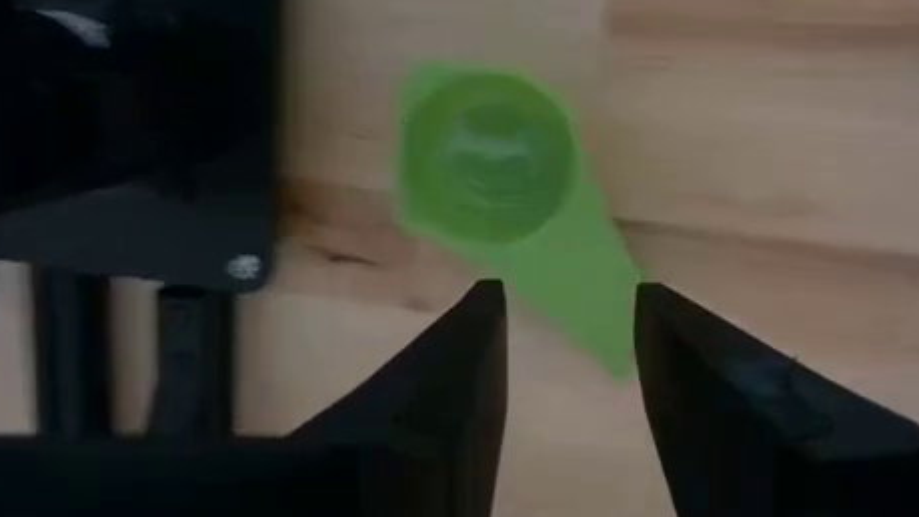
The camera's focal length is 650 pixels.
The left/right gap between the gripper fingers and the green measuring cup measures 0.7 inches left.
Moving straight along its axis, the tool tip reaches the level of the green measuring cup after 4.2 inches.
